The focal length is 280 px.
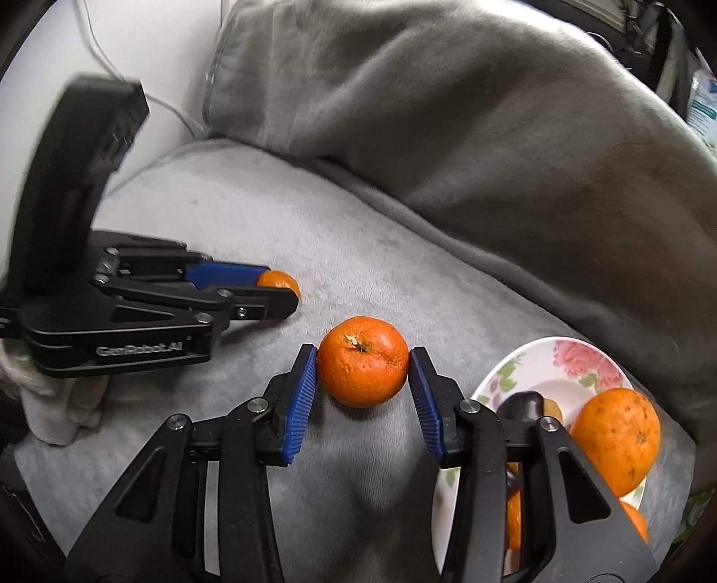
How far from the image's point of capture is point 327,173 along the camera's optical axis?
0.266 metres

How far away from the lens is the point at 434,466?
0.394 feet

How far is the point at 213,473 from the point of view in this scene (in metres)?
0.104

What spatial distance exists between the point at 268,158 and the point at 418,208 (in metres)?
0.183

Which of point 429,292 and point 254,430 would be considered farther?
point 429,292

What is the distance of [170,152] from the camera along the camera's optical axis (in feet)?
0.958

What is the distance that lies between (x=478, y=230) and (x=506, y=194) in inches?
1.74

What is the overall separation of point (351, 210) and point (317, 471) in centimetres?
20.3

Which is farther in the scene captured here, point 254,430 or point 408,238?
point 408,238

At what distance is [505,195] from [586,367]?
5.32 inches

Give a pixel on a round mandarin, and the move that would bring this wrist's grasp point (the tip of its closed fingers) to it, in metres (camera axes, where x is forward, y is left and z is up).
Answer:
(363, 360), offset (-0.022, 0.000, 0.006)

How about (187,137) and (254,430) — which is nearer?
(254,430)

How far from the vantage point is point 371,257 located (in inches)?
8.12

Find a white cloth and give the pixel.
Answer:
[58,403]

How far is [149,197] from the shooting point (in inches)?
9.22

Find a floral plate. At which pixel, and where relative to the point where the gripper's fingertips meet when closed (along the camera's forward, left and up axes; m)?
[569, 358], offset (0.008, -0.135, -0.013)

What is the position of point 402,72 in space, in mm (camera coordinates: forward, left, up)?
(150, -29, 146)

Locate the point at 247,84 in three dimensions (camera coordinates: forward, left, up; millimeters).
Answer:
(244, 133, 233)

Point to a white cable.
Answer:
[104,58]

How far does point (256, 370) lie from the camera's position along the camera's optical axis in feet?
0.478

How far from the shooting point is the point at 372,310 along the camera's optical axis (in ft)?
0.584
